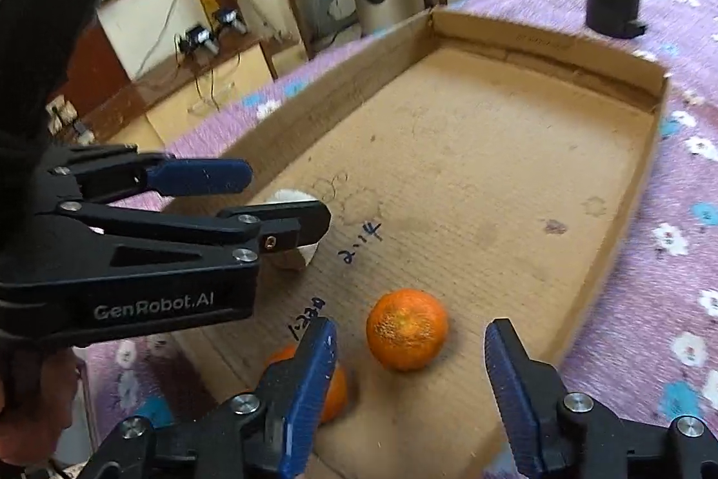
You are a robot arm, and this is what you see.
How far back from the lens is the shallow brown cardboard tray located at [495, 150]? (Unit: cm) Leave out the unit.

22.0

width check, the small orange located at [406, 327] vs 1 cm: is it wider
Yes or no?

Yes.

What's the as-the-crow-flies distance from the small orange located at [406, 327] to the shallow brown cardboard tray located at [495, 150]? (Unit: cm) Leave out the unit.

12.4

